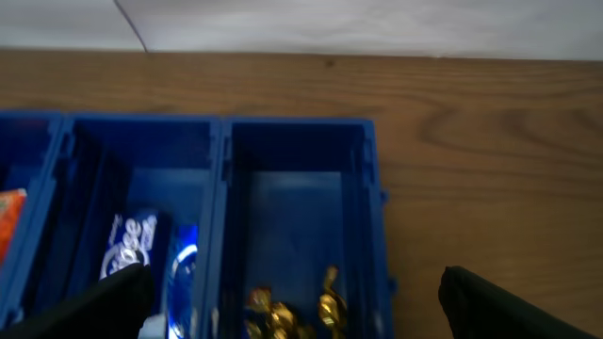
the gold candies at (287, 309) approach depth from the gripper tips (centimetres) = 7.6
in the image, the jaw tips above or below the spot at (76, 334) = above
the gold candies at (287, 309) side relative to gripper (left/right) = left
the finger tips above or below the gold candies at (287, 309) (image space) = above
